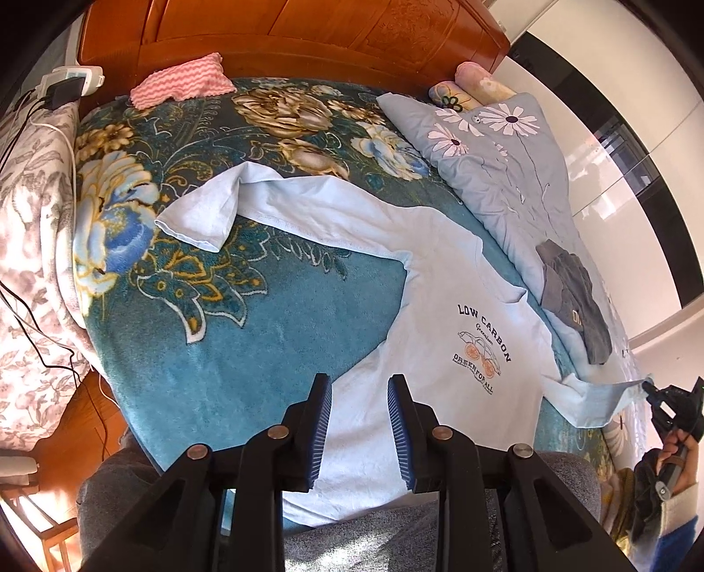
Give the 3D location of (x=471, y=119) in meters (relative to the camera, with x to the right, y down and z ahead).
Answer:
(0.406, -0.672, 0.712)

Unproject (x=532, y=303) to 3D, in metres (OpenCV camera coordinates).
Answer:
(0.383, -0.014, 0.499)

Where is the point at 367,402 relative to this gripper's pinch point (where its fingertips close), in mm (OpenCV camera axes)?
(10, 51, 108)

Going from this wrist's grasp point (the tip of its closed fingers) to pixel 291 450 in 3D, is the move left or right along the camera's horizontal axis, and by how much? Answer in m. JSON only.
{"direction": "left", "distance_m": 0.020}

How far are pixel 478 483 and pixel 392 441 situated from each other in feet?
0.648

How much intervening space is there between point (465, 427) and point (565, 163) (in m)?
1.316

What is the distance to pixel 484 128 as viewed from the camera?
2.290 feet

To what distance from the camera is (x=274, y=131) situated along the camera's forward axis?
364 mm

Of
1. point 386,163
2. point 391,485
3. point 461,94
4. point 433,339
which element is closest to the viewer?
point 391,485

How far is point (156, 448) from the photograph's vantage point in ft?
0.495

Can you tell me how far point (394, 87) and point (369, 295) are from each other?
93.4 centimetres

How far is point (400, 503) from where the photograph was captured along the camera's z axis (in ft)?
0.685

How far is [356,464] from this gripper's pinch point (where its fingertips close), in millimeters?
127

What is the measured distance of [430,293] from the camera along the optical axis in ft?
1.118

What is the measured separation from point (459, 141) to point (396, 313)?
0.547m

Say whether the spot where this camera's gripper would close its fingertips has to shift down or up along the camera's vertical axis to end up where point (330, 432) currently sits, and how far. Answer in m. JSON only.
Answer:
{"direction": "down", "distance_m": 0.070}

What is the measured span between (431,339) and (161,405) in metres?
0.287

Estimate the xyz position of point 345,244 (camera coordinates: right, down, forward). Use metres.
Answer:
(-0.012, -0.077, 0.311)

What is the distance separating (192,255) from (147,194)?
0.357 ft

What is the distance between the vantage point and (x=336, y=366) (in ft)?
0.814

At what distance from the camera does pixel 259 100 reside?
1.262ft

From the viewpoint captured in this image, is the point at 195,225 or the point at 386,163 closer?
the point at 195,225

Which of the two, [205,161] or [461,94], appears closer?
[205,161]

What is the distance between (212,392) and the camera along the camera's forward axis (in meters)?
0.186

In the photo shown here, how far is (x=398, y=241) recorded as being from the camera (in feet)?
1.172

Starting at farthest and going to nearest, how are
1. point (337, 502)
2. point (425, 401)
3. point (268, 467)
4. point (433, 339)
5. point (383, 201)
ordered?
point (383, 201) > point (433, 339) > point (425, 401) > point (337, 502) > point (268, 467)
